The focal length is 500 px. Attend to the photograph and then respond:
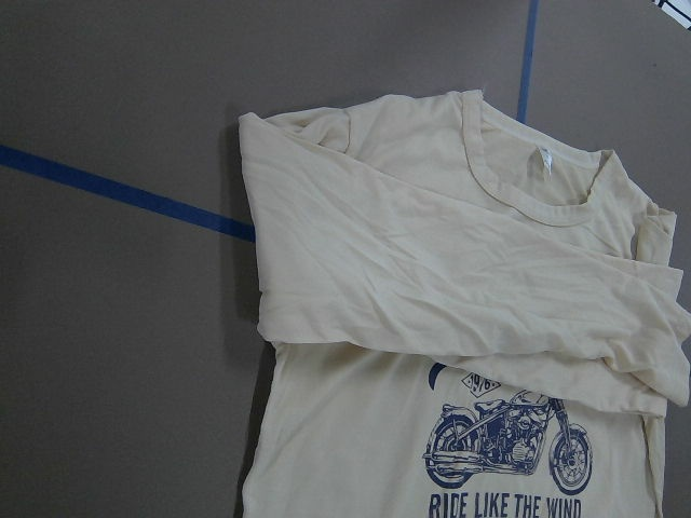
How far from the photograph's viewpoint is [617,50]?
1.714 ft

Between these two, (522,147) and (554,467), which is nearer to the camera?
(554,467)

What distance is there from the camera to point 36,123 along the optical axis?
0.260 m

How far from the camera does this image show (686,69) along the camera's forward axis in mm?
585

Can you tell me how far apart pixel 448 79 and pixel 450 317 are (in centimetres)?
19.5

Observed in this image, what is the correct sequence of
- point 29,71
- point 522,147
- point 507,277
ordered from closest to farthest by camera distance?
point 29,71 < point 507,277 < point 522,147

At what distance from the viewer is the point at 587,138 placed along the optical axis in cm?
48.0

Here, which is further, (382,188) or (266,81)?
(382,188)

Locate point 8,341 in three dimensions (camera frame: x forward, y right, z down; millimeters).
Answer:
(242, -163, 39)

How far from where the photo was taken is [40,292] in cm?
25.1

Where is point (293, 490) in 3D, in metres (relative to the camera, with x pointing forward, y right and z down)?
(0.297, -0.031, 0.135)

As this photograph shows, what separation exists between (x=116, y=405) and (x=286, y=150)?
0.175 metres

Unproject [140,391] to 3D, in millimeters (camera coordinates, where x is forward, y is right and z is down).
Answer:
(267, -109, 69)

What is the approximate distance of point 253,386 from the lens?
296 mm

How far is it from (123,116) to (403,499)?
293mm

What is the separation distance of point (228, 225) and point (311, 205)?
5.4 centimetres

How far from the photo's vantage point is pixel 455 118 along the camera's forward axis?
0.393 metres

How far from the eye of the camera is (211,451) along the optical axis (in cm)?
27.9

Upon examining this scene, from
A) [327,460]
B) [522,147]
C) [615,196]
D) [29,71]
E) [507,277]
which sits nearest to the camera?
[29,71]

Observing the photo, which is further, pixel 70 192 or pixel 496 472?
pixel 496 472

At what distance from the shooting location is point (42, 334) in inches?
9.80

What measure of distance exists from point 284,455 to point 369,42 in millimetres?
292

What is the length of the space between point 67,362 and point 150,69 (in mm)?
170
